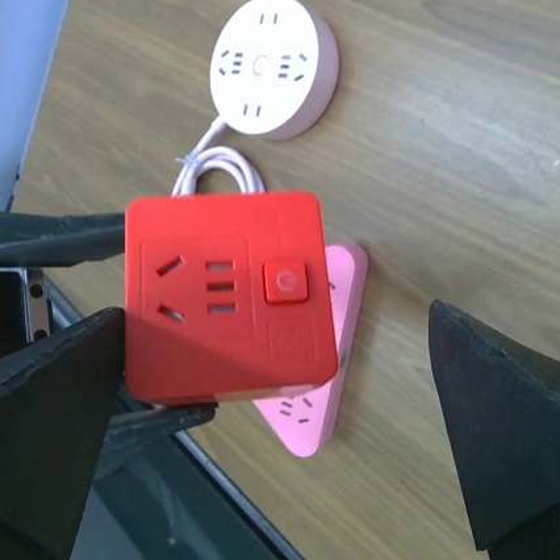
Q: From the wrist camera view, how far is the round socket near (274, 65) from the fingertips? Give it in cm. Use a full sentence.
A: The distance separating the round socket near (274, 65) from the fingertips is 26.5 centimeters.
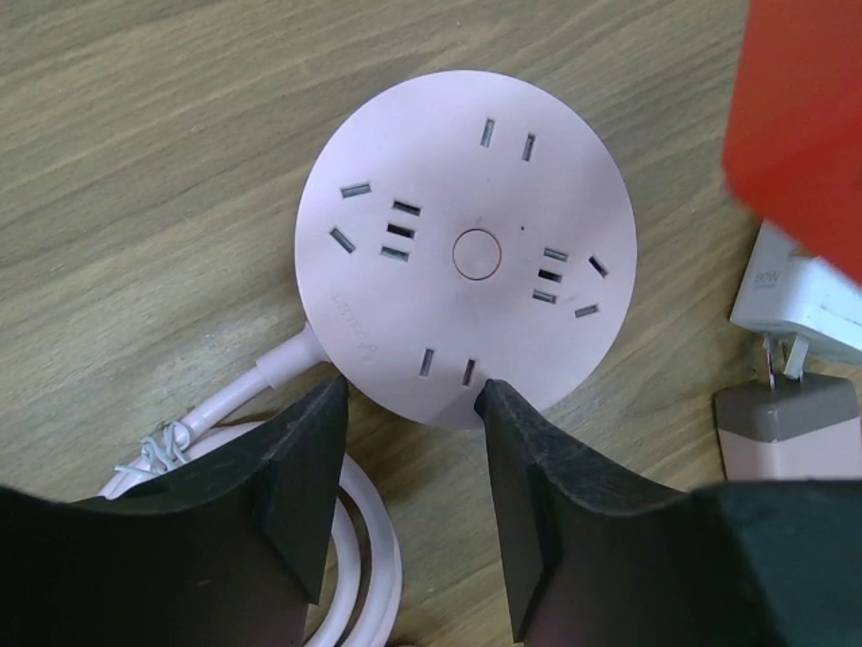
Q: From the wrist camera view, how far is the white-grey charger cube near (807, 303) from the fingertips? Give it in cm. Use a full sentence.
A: The distance separating the white-grey charger cube near (807, 303) from the fingertips is 13.1 centimeters.
